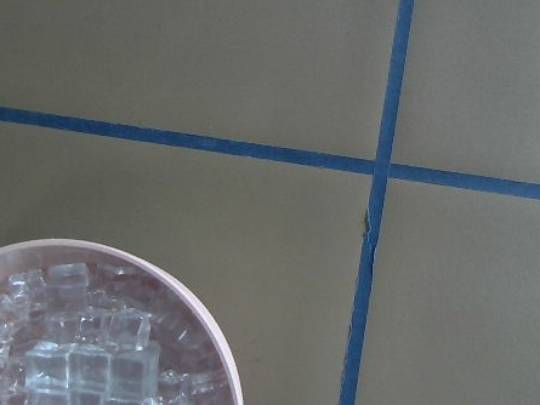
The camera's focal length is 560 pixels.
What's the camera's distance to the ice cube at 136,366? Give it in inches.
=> Close to 13in.
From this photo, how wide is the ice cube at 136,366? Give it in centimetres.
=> Roughly 3cm.
